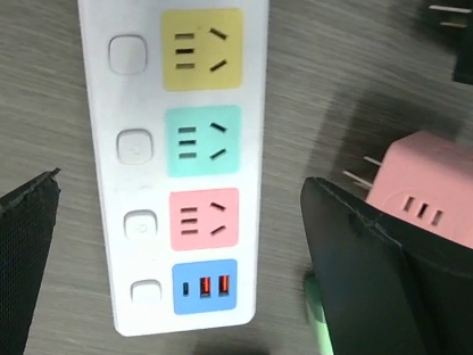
teleop check: sideways distance from claw to the white socket @ (126, 233)? A rough figure will do. Around 3 centimetres left.
With 0.7 centimetres more along my pointing direction, would I still be short of the pink cube @ (448, 199)? Return a boolean. true
How far forward is the white socket @ (126, 233), measured from the fingertips along where the gripper points? A rough figure will do. Looks like 2 centimetres.
What lateral correction lines the TCP up with the pink cube @ (448, 199)? A rough figure will do. 11 centimetres right or so.
